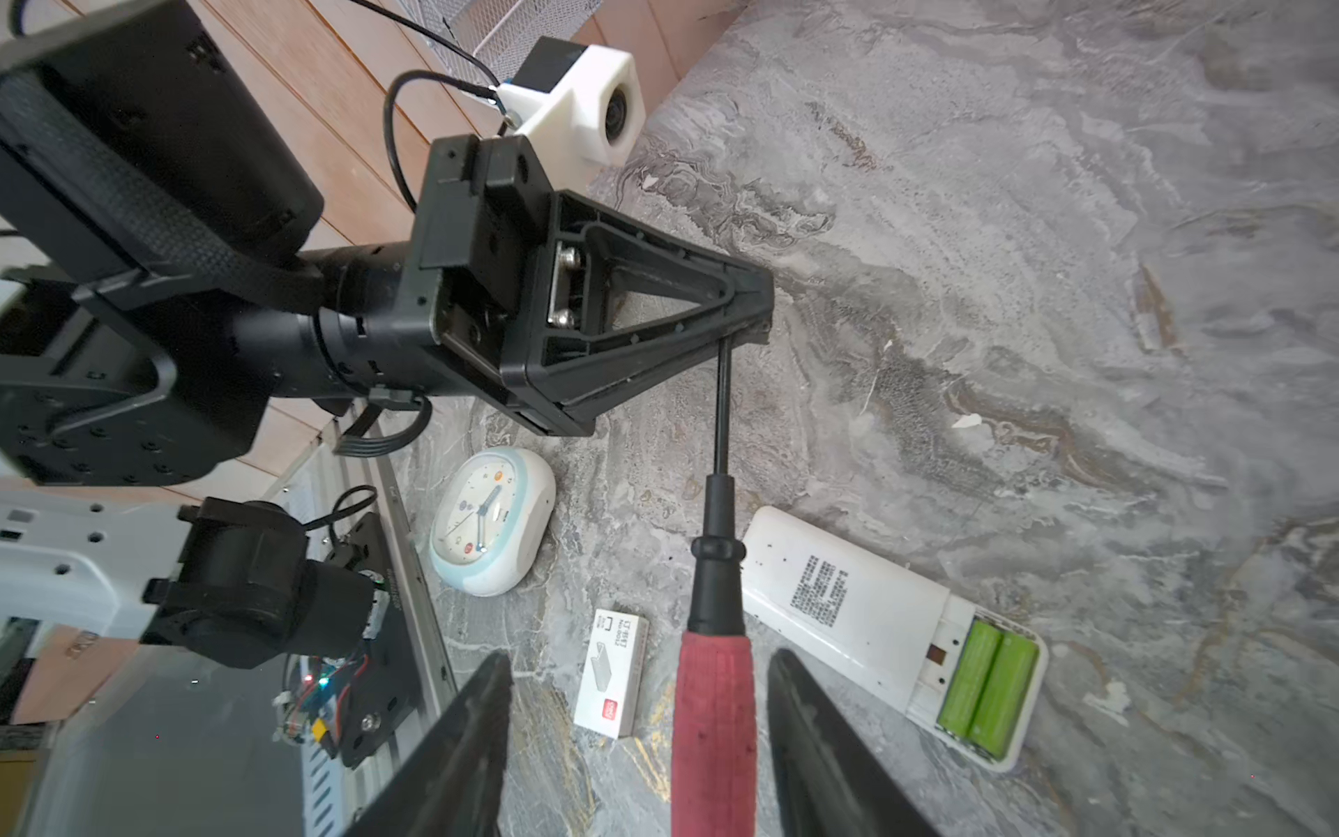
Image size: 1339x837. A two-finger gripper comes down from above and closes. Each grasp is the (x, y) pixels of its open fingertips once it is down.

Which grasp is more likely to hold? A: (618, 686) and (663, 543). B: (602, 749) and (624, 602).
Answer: B

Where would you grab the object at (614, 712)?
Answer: [[582, 661], [657, 681]]

